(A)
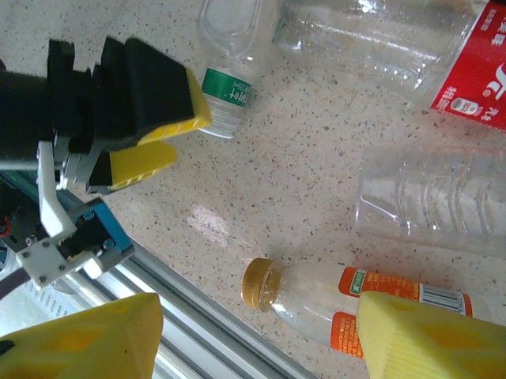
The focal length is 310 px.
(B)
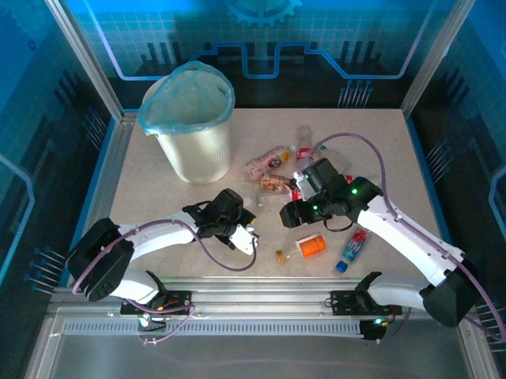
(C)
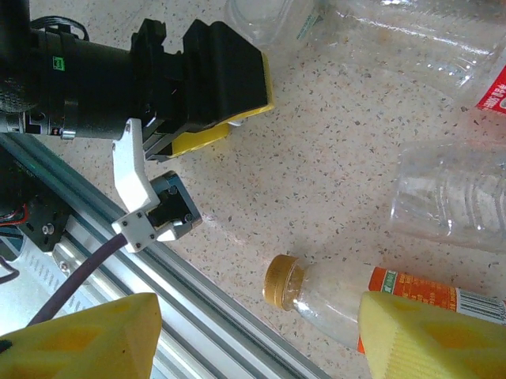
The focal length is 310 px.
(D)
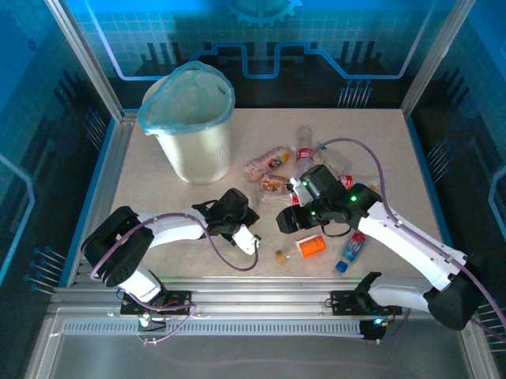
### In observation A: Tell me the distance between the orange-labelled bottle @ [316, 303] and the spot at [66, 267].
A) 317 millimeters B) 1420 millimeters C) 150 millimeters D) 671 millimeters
C)

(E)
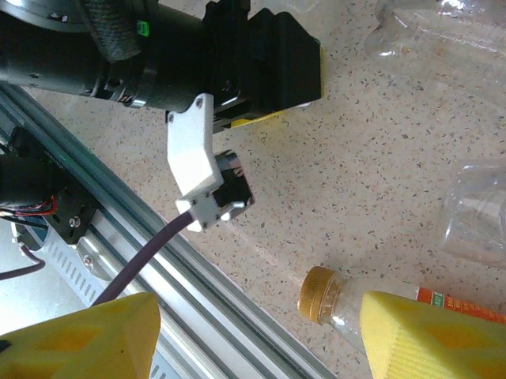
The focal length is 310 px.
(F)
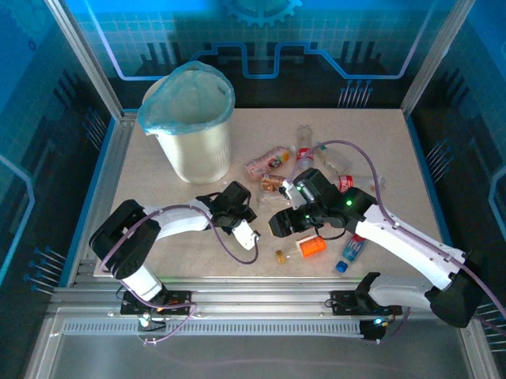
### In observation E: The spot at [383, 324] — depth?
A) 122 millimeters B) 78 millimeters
B)

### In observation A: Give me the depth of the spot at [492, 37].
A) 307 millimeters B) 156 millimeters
B)

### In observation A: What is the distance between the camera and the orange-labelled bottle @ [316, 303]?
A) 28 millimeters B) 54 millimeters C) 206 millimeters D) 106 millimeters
C)

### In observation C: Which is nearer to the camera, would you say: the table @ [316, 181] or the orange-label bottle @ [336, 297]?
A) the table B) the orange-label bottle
B)

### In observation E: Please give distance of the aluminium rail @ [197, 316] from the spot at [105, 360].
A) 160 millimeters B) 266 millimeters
B)

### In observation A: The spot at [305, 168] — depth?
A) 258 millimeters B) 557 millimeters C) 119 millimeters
A)

